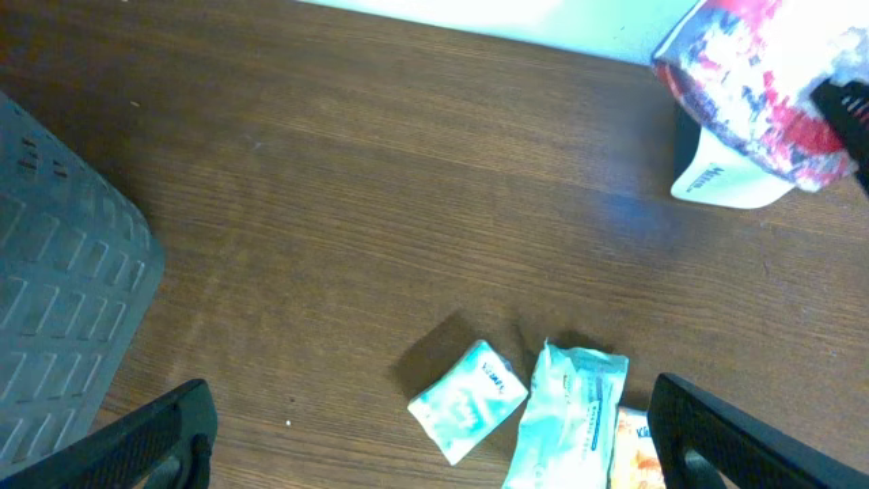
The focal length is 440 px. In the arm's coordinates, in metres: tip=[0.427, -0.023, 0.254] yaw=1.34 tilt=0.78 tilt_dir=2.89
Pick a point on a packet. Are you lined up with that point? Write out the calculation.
Packet: pixel (466, 405)
Where the gripper would land if it went straight down: (424, 396)
Gap right in the picture ≈ 0.030 m
Gap up in the picture ≈ -0.006 m
Picture right, in the arm's axes = (cos(yaw), sin(yaw)) = (cos(1.34), sin(1.34)) = (0.229, 0.973)
Picture up, in the arm's axes = (-sin(yaw), cos(yaw)) = (-0.973, 0.229)
Move = gap right * picture right + gap up * picture up = 0.030 * (0.229, 0.973) + (-0.006) * (-0.973, 0.229) = (0.013, 0.028) m
New position = tip + move = (0.427, -0.023) + (0.013, 0.028) = (0.440, 0.005) m
Length of the move = sqrt(0.013^2 + 0.028^2) = 0.031 m
Lined up (within 0.02 m)? 0.031 >= 0.02, so no
